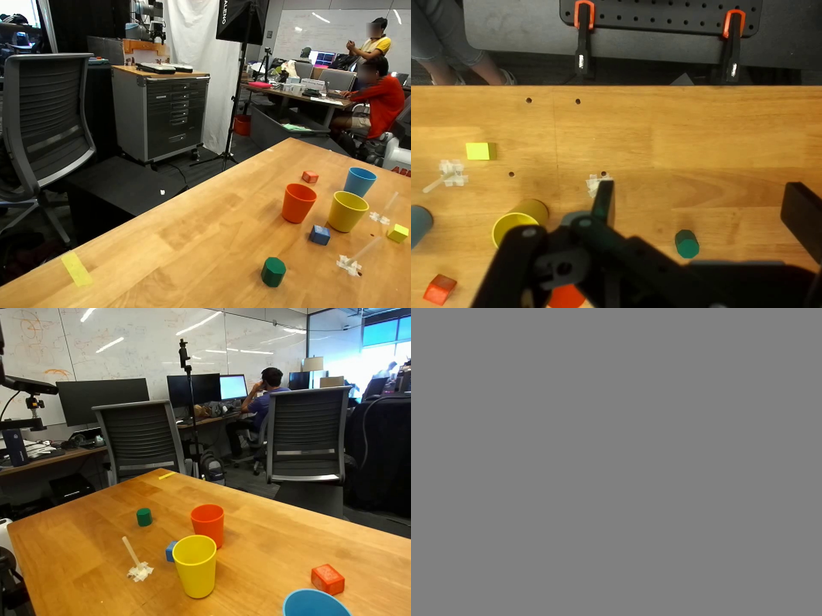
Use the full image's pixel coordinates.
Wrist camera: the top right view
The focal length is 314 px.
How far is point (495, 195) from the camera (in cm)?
55.4
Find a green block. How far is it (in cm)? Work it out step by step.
Location: (687, 244)
Edges: (676, 247), (697, 241)
Span in the image = sqrt((697 - 676)**2 + (247 - 241)**2) = 22 px
Actual span ~ 3.9 cm
Distance from the camera = focal length * actual span / span in the image = 314 * 3.9 / 22 = 55.7 cm
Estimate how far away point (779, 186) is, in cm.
57.2
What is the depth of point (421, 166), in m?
0.54
